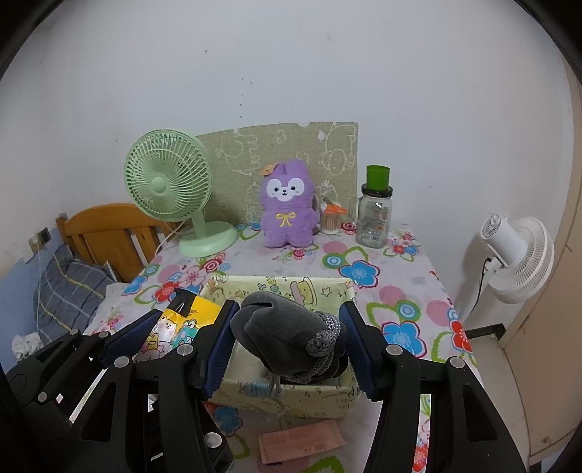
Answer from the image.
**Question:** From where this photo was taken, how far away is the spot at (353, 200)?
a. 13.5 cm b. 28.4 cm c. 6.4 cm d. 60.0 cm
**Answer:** d. 60.0 cm

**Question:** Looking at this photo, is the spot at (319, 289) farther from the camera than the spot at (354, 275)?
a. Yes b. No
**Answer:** b. No

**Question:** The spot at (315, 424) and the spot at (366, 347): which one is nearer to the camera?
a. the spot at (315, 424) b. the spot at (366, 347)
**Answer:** b. the spot at (366, 347)

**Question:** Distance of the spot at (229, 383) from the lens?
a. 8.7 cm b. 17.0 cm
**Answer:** b. 17.0 cm

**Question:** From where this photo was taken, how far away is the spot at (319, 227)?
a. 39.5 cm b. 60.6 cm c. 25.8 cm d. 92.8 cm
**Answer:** b. 60.6 cm

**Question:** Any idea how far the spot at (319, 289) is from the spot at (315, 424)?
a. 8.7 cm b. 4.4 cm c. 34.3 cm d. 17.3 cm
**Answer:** d. 17.3 cm

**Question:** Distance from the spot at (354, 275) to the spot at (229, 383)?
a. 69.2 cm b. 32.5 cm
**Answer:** b. 32.5 cm

